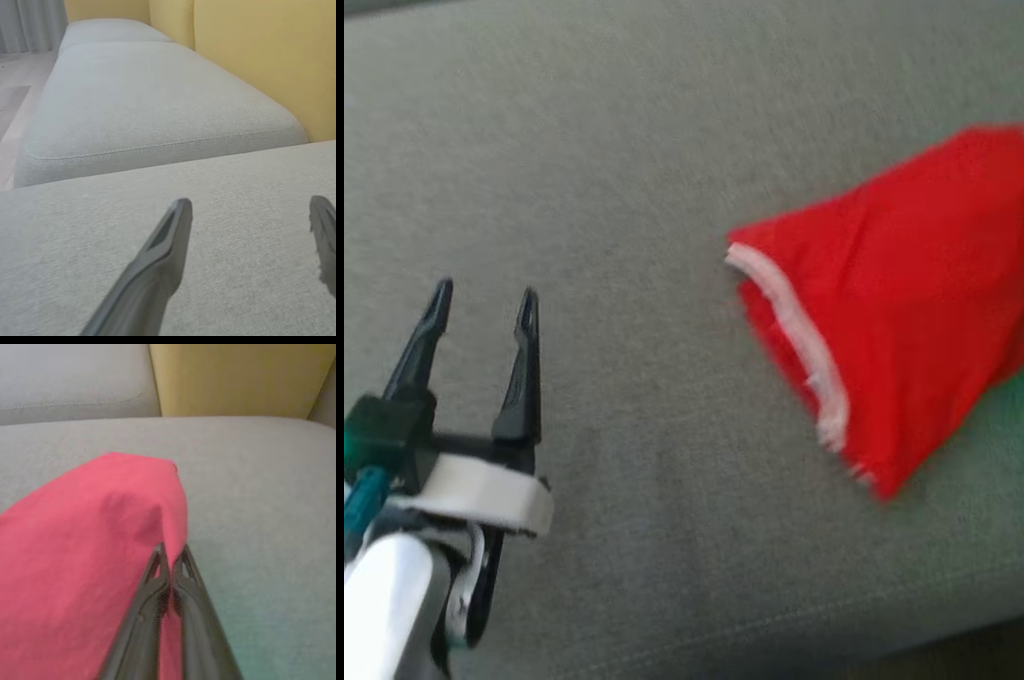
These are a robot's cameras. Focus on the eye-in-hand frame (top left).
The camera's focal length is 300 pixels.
Estimate depth: the mustard-yellow upholstered backrest at 333,38. I need it in millimeters.

~540 millimeters

Estimate depth: the spot at 104,276. I need it in millimeters.

~235 millimeters

Estimate depth: the spot at 51,172. I need it in millimeters.

~528 millimeters

Estimate depth: the spot at 100,156. I need it in millimeters.

~535 millimeters

